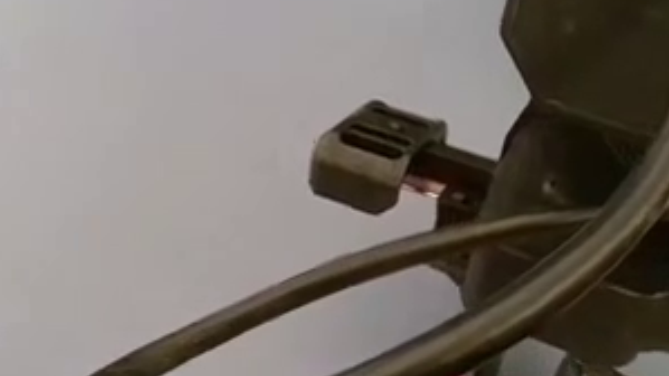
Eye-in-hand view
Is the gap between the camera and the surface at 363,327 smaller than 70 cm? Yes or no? yes
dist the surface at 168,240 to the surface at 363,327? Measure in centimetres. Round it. 10 cm
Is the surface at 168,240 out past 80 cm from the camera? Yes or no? no
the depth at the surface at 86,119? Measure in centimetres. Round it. 40 cm
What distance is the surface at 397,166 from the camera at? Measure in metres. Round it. 0.23 m
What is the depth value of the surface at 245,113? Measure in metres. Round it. 0.40 m
